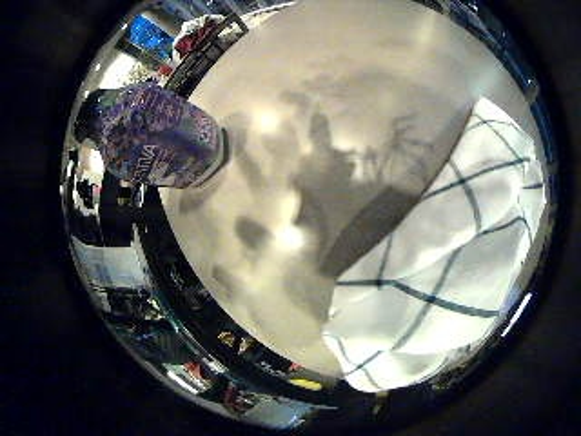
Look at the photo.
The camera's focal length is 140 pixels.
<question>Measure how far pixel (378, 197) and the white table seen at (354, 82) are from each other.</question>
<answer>About 4.8 inches apart.</answer>
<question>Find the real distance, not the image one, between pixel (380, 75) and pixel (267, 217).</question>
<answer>About 7.7 inches, straight-line.</answer>
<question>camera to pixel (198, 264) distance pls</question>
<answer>About 5.8 inches.</answer>
